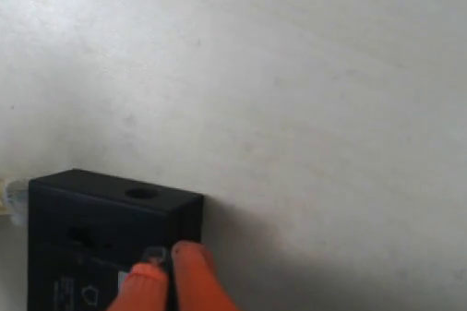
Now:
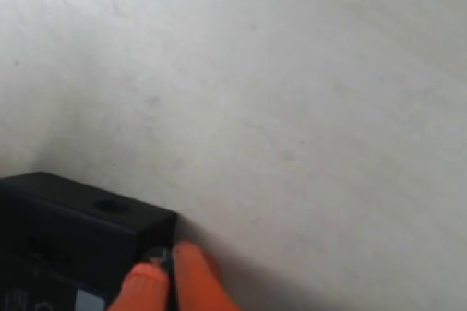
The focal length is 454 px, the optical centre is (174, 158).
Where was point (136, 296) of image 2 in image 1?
on the gripper
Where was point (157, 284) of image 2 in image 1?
on the gripper
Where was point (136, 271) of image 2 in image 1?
on the gripper
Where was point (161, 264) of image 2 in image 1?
on the gripper
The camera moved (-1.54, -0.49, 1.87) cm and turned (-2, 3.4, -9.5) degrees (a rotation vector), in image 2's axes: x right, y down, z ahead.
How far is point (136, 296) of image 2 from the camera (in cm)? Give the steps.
Same point in image 1: it moves with the camera, so can't triangulate
Depth by eye ≈ 8.8 cm
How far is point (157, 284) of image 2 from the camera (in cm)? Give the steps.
Same point in image 1: it moves with the camera, so can't triangulate
Depth by eye ≈ 9.2 cm
